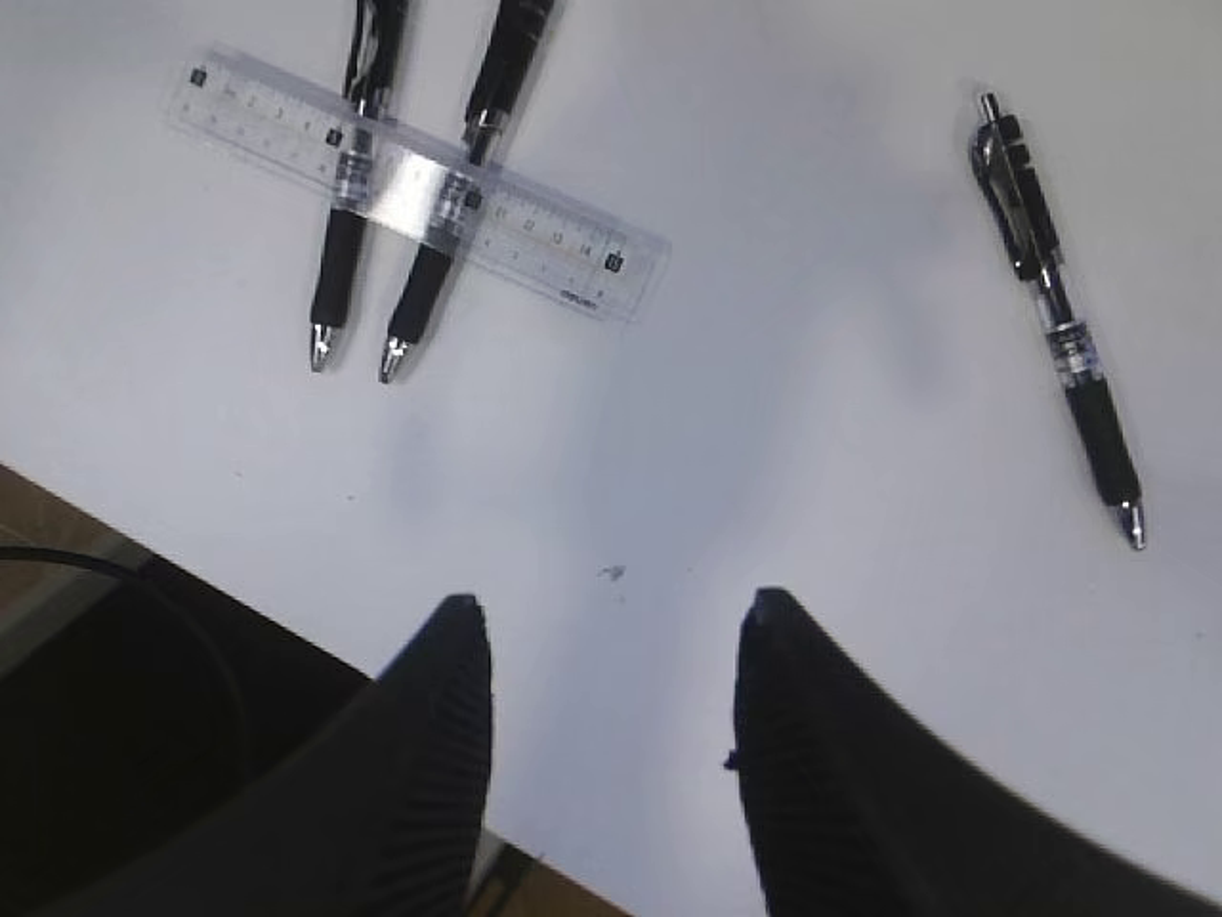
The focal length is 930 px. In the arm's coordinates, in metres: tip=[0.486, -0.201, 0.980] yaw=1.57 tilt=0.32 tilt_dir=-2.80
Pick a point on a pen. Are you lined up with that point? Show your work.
Pen: pixel (1003, 170)
Going straight down, the gripper lands at: (659, 428)
Offset right in the picture ≈ 0.105 m
Offset up in the picture ≈ 0.080 m
Picture right, in the arm's axes = (cos(yaw), sin(yaw)) = (cos(1.57), sin(1.57)) = (0.001, 1.000)
Picture up, in the arm's axes = (-sin(yaw), cos(yaw)) = (-1.000, 0.001)
Move = offset right × picture right + offset up × picture up = 0.105 × (0.001, 1.000) + 0.080 × (-1.000, 0.001) = (-0.080, 0.105) m
Goal = tip + move = (0.486, -0.201) + (-0.080, 0.105) = (0.406, -0.096) m
Distance to move = √((-0.080)² + 0.105²) = 0.132 m
Lined up (within 0.02 m)? 0.132 ≥ 0.02, so no
